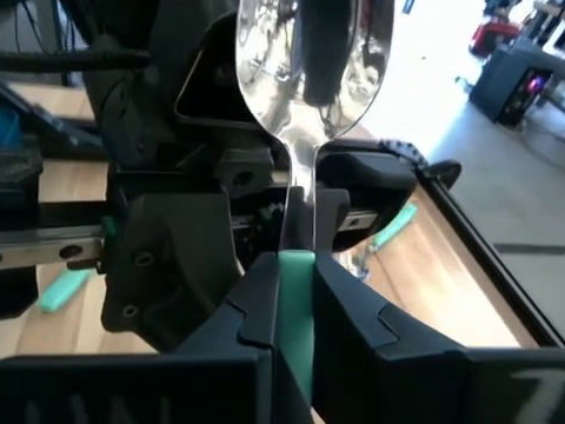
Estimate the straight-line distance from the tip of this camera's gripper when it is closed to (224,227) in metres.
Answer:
0.027

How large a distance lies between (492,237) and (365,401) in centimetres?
231.3

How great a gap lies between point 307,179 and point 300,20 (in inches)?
1.62

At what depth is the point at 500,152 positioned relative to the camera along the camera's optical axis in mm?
2950

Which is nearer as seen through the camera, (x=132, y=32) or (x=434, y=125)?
(x=132, y=32)

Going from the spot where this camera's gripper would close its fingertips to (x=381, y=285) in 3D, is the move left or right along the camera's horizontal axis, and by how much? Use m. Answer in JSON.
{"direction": "right", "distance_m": 0.102}

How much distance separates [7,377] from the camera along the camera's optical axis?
0.106ft

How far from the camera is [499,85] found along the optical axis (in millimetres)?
3340

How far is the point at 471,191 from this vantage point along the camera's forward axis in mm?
2426

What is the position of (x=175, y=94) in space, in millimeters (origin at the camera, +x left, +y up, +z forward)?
(35, 38, 124)

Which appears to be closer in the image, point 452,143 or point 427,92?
point 452,143

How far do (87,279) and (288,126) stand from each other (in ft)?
1.026

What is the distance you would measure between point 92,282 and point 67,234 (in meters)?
0.264

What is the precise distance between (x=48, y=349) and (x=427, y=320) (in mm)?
351

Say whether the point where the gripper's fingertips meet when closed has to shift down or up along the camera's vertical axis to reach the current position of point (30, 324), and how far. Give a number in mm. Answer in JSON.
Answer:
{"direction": "down", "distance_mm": 73}

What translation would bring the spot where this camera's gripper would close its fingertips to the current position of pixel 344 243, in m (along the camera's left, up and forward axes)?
(-0.026, 0.002, 0.096)

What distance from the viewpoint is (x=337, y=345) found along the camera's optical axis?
0.083 metres

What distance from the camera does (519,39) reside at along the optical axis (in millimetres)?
3525

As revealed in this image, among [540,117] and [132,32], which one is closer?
[132,32]

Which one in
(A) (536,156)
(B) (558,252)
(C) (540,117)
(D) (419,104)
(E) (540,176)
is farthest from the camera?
(C) (540,117)

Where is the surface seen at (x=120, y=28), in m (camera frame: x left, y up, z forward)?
(0.065, 0.074, 0.151)

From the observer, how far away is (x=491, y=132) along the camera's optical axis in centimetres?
321.5

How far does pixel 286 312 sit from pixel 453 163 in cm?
58.3

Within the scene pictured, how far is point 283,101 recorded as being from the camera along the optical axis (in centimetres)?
10.3

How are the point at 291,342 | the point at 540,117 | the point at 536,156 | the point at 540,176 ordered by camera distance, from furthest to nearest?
the point at 540,117 > the point at 536,156 > the point at 540,176 > the point at 291,342

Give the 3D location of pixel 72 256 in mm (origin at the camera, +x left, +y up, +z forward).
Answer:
(65, -14, 115)

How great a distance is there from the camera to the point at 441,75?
411.2cm
